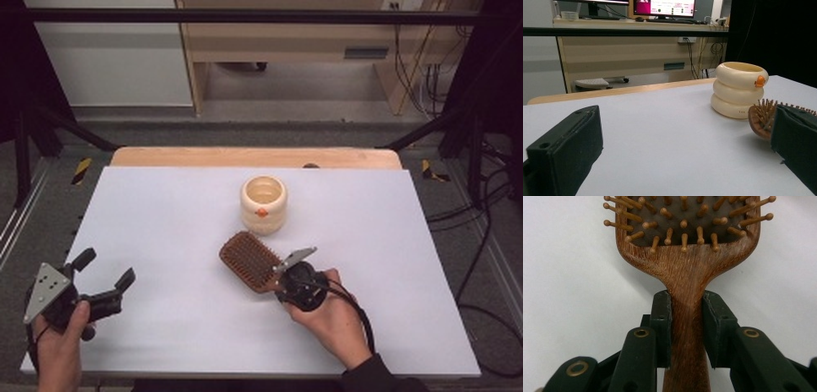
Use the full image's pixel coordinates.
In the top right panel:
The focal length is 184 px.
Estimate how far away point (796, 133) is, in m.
0.076
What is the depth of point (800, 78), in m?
1.333
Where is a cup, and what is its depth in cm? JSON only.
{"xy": [738, 90], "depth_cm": 35.0}
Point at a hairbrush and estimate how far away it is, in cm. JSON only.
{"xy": [762, 121], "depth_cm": 28.2}
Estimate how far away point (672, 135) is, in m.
0.312
